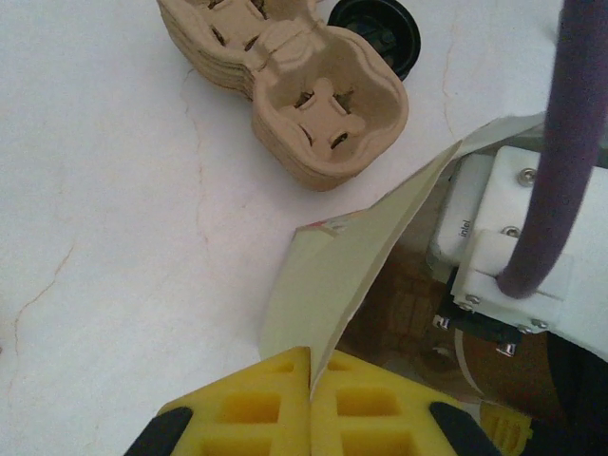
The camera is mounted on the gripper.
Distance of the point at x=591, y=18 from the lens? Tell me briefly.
The camera is 2.0in from the point at x=591, y=18.
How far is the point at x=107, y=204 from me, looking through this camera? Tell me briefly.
The camera is 12.5in from the point at x=107, y=204.
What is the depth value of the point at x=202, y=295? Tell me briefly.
Depth: 12.6in.
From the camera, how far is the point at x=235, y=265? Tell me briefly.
The point at x=235, y=265 sits about 12.9in away.
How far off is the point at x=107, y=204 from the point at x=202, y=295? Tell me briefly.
Somewhere around 4.4in.
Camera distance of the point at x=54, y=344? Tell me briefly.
11.6in or so.
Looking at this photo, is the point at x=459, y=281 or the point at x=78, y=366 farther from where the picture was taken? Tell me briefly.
That would be the point at x=78, y=366.
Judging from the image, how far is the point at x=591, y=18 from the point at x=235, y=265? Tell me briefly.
Around 11.9in.
